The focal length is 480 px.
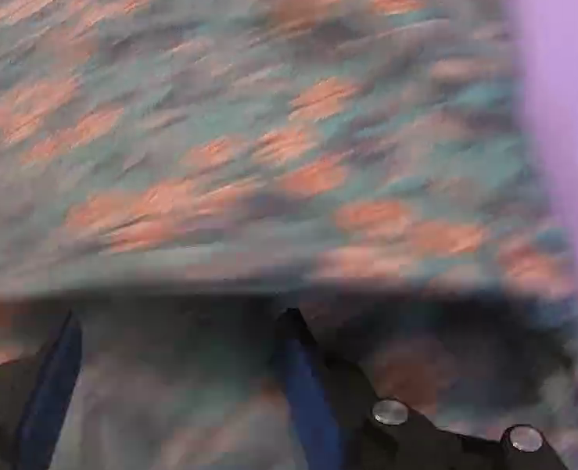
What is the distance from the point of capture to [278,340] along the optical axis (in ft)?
0.385

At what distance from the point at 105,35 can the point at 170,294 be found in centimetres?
16.3

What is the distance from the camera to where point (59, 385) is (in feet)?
0.294

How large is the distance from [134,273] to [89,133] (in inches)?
3.22

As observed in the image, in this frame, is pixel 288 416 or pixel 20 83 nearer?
pixel 288 416

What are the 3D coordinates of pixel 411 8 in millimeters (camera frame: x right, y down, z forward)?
(54, -90, 179)

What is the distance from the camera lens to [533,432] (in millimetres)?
77

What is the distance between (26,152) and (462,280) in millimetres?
179

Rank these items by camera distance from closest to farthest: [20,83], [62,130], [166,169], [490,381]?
[490,381]
[166,169]
[62,130]
[20,83]

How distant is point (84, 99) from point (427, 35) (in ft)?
0.500

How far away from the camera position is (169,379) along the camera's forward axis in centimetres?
12.5

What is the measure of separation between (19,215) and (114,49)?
0.343ft

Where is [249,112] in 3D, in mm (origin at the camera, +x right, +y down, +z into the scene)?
(-14, -46, 175)

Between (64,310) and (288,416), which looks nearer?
(288,416)

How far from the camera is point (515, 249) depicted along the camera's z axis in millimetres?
118

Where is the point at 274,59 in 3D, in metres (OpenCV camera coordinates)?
(-0.004, -0.072, 0.190)

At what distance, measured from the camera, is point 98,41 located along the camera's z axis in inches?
8.84

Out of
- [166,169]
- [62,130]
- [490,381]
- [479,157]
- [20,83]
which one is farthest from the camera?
[20,83]

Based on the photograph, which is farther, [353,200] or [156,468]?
[353,200]

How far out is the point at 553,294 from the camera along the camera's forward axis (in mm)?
109

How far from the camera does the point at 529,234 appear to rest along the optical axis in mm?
119

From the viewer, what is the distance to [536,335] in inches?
4.33

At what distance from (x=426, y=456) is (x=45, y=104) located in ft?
0.705
